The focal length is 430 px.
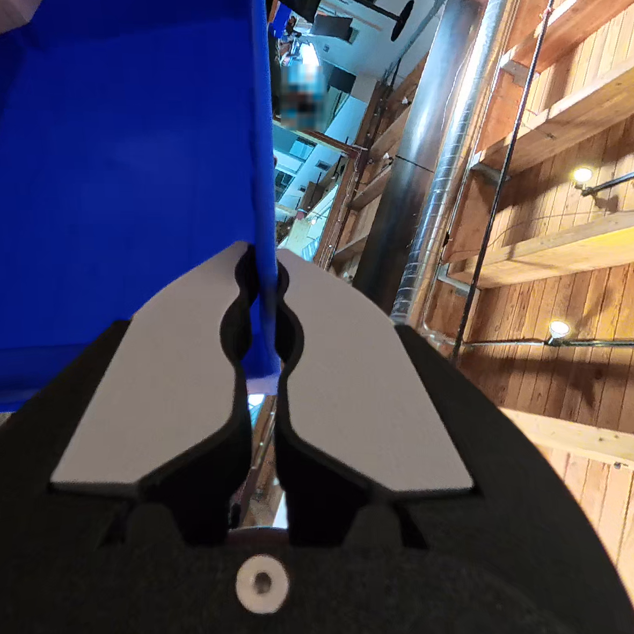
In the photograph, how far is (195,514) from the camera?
7.3cm

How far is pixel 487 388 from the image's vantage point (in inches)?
147.56

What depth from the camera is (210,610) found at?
49 millimetres

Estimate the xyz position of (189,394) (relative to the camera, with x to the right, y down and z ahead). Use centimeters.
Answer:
(-2.4, 1.4, 7.7)

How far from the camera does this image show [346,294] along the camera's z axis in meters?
0.11

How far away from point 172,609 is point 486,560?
3.9cm

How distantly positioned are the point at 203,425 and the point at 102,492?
1.7 cm

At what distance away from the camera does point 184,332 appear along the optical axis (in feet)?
0.29

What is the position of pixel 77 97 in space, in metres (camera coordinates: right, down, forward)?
(-0.166, -0.151, 0.266)

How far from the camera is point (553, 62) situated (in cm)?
453.8

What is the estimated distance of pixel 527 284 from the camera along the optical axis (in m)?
3.78

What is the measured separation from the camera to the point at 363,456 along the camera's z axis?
2.78 inches

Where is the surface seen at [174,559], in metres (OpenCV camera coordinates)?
(-0.018, 0.029, 0.052)

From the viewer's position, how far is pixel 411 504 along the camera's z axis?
0.07m
